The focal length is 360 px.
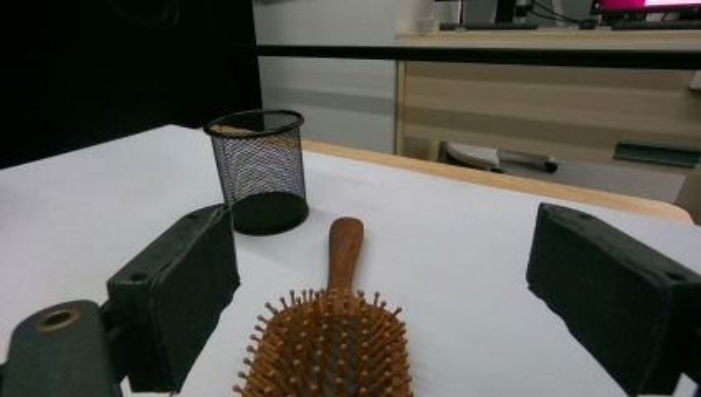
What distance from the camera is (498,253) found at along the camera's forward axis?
0.991 ft

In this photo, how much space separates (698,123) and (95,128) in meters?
1.811

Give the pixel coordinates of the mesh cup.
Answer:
[258, 171]

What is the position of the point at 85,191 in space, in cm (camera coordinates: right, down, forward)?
(-32.2, -0.9, 43.4)

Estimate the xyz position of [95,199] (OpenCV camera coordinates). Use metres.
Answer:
(-0.296, 0.001, 0.415)

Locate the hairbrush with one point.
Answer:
(331, 348)

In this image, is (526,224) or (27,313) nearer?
(27,313)

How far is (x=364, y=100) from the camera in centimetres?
160.2

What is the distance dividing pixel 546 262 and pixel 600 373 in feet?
0.533

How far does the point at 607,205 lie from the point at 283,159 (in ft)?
1.184

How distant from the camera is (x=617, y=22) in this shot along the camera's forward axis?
4.275ft

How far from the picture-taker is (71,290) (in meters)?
0.272

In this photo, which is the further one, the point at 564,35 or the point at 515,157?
the point at 515,157

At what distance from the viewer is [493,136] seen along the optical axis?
1421mm

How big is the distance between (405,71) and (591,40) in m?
0.641

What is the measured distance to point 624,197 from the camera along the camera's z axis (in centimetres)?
42.3

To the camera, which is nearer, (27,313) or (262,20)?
(27,313)

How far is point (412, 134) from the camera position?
5.260 feet

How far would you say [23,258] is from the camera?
1.019 feet
